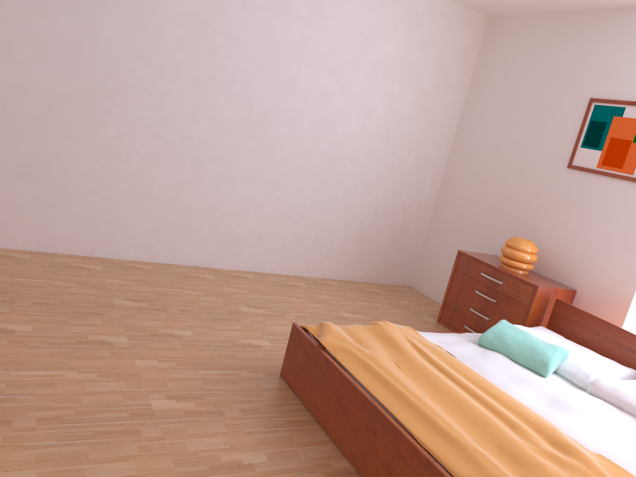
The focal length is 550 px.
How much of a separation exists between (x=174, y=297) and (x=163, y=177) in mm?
977

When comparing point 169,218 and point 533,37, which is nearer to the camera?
point 169,218

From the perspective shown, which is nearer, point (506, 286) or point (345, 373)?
point (345, 373)

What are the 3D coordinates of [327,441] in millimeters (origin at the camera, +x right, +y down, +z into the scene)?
(39, 876, 2380)

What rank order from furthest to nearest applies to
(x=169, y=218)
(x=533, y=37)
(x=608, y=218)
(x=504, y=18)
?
(x=504, y=18) → (x=533, y=37) → (x=169, y=218) → (x=608, y=218)

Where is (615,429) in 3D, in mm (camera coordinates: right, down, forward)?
(1354, 869, 2505)

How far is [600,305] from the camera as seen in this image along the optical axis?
3.75m

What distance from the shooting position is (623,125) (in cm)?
375

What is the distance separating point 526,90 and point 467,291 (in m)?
1.73

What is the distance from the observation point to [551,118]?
14.0 ft

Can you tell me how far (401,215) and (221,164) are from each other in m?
1.82

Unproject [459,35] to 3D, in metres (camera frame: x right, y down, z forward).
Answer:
(1.25, -1.80, 4.88)

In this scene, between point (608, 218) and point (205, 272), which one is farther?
point (205, 272)

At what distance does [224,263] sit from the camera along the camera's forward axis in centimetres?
447

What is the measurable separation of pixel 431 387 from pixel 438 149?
3.18 metres

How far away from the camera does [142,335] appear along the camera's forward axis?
2946 mm

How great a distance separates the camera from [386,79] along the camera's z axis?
4.67 m

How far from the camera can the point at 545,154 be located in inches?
168

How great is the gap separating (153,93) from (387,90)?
1959mm

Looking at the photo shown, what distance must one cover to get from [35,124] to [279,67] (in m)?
1.76

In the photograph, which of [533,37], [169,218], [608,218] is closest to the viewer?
[608,218]

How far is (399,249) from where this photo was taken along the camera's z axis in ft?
17.3

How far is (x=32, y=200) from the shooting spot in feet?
12.1
